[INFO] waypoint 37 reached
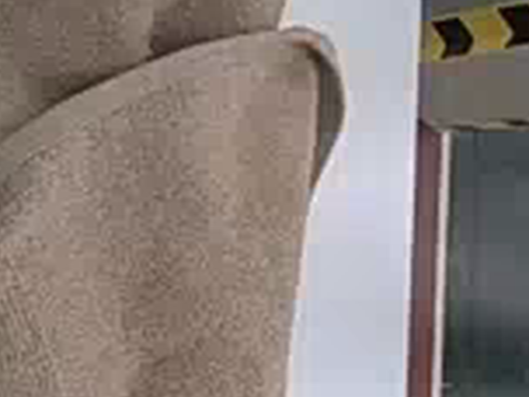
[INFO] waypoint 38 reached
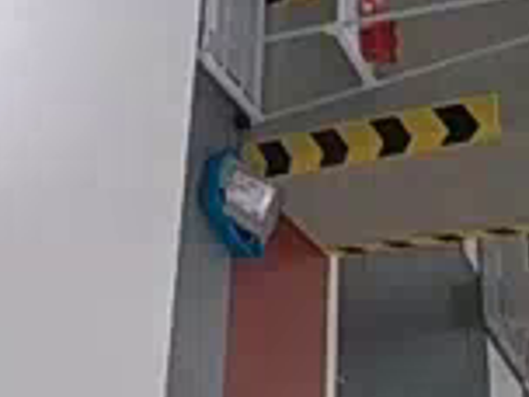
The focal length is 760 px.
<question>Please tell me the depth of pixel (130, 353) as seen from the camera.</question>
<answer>~0.44 metres</answer>
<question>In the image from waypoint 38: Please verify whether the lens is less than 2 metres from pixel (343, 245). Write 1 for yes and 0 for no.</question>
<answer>0</answer>
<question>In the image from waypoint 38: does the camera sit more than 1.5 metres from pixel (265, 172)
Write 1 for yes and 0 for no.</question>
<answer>1</answer>
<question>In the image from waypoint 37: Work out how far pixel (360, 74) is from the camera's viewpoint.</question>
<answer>~0.56 metres</answer>
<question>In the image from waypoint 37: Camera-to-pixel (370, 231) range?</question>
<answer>~0.55 metres</answer>
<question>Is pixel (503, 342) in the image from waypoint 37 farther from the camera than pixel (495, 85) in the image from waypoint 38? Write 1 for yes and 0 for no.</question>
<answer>1</answer>
